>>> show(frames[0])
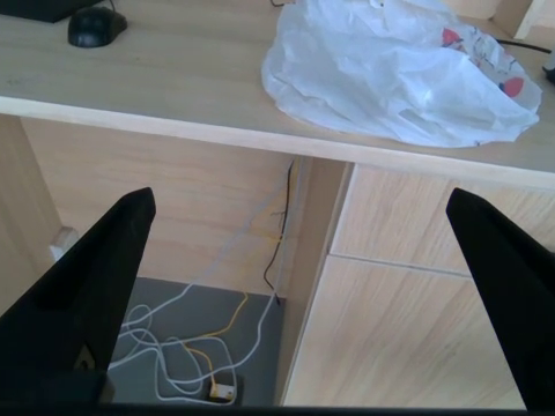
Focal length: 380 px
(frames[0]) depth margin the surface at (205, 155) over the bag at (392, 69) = 67.1 centimetres
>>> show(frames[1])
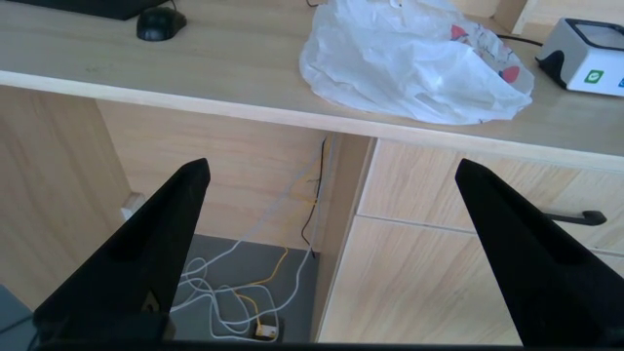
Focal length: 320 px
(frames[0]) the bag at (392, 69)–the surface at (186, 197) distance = 84.0 centimetres
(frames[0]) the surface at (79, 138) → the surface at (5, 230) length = 29.4 centimetres
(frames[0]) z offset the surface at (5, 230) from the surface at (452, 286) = 49.4 centimetres
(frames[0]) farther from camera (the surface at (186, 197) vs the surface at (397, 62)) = The surface at (186, 197)
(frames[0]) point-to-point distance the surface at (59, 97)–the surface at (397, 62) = 29.4 centimetres
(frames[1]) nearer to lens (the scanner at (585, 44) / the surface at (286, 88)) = The surface at (286, 88)
